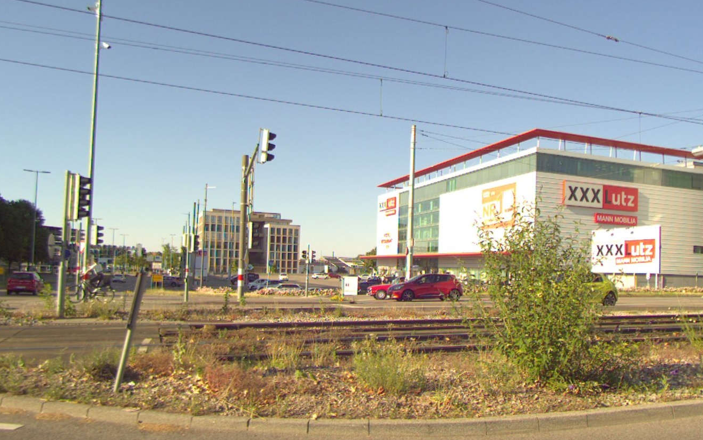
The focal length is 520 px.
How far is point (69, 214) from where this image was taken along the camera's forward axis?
42.9 ft

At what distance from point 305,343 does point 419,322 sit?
4.06 metres

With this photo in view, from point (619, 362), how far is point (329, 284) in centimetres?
3472

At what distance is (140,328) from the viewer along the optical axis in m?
10.8

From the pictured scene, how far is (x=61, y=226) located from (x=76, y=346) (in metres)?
5.70

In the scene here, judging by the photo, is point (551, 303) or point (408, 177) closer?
point (551, 303)

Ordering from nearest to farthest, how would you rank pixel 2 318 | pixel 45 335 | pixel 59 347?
pixel 59 347
pixel 45 335
pixel 2 318

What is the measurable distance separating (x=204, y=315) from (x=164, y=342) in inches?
198

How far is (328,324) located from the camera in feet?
44.5

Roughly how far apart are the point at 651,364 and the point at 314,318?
8.34 metres

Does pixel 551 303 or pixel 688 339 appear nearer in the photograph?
pixel 551 303

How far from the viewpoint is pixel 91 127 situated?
22.4 metres

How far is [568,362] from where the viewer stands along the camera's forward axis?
18.4 ft

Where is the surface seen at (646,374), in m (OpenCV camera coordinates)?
(3.68, 1.85, 6.38)

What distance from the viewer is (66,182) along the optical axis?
13298mm

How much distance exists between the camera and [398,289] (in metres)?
26.9

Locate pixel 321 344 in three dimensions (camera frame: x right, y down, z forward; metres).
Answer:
(-0.48, 1.93, 8.37)

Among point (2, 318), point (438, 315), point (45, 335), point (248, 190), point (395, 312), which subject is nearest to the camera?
point (45, 335)

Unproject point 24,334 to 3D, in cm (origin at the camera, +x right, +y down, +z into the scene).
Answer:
(-611, 207, 973)

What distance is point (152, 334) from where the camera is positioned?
32.7ft

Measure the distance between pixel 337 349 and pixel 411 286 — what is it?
18.6 meters

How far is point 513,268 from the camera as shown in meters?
5.71

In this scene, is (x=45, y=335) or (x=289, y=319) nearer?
(x=45, y=335)
